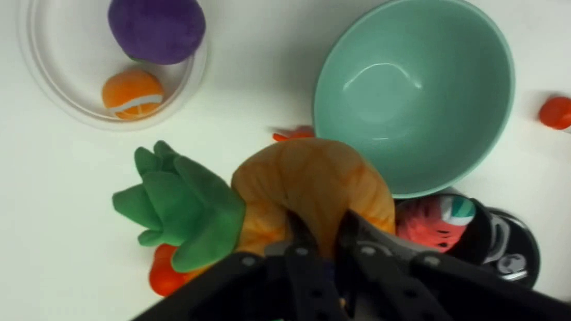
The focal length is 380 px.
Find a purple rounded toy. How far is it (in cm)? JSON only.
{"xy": [157, 26], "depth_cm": 31.0}
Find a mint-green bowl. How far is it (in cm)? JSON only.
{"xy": [415, 87], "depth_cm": 38.1}
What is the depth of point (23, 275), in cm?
46.9
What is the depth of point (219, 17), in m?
0.371
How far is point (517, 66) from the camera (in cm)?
39.0
